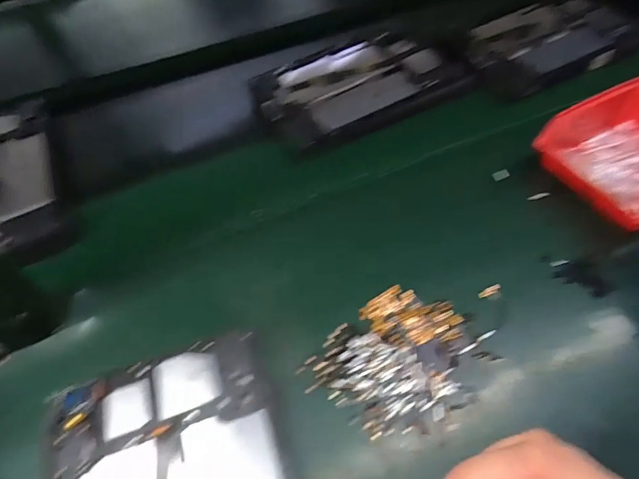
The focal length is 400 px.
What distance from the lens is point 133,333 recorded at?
1.316ft

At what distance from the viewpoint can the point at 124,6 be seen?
813 mm

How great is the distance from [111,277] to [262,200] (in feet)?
0.634

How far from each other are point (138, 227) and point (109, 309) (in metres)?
0.085

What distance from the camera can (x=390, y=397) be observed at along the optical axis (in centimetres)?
31.2

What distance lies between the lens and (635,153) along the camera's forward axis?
16.68 inches

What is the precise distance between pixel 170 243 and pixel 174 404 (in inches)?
7.51

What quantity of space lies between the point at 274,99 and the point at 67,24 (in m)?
0.559

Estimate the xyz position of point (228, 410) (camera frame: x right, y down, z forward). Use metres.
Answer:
(-0.065, 0.123, 0.291)

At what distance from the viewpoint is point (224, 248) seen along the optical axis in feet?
1.576

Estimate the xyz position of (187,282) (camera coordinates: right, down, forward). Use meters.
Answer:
(-0.147, 0.048, 0.451)

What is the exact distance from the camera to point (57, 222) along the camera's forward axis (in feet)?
1.399

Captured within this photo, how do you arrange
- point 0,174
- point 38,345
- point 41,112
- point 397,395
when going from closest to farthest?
point 397,395 → point 38,345 → point 0,174 → point 41,112

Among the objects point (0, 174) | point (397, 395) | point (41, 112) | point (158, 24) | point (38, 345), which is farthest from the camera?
point (158, 24)

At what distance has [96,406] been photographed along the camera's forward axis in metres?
0.297

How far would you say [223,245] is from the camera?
1.575 feet

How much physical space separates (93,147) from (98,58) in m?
0.377

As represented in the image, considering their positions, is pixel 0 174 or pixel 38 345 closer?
pixel 38 345

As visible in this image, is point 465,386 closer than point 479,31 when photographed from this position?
Yes

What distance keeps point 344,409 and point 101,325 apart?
23.6cm

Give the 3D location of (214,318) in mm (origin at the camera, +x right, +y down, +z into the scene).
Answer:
(-120, 90, 464)

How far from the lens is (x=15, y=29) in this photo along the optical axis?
0.751m

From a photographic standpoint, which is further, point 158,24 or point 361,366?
point 158,24
